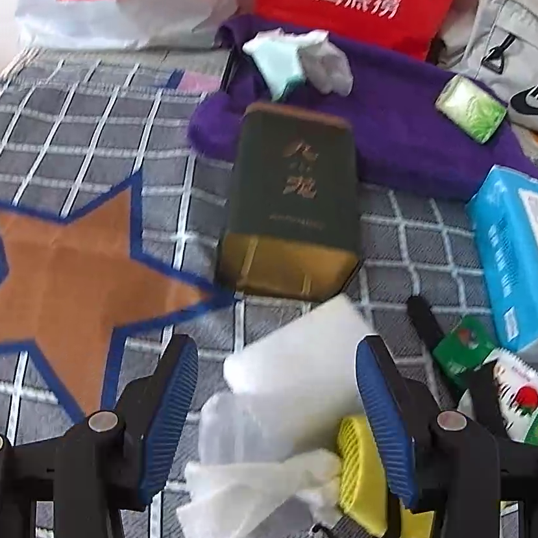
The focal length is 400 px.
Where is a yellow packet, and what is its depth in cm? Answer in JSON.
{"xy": [357, 474], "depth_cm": 16.7}
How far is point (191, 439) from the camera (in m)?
0.19
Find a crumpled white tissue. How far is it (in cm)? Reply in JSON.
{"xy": [257, 490], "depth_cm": 15.3}
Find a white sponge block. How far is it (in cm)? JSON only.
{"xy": [299, 364], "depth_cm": 19.6}
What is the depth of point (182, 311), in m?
0.23
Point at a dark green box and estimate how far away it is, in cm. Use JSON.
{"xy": [296, 202], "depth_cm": 22.0}
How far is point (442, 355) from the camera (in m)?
0.24
